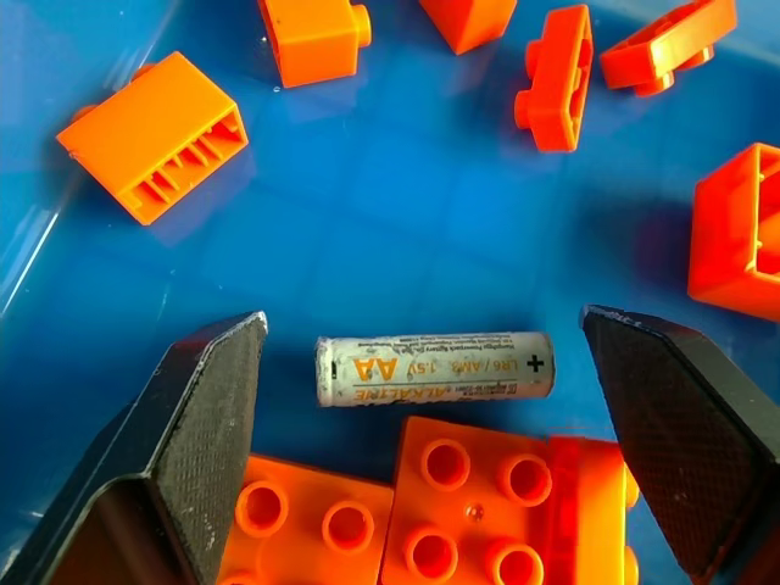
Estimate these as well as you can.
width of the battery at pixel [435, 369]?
1.3cm
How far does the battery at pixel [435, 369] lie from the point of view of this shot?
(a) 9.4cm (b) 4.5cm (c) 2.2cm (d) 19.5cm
(a) 9.4cm
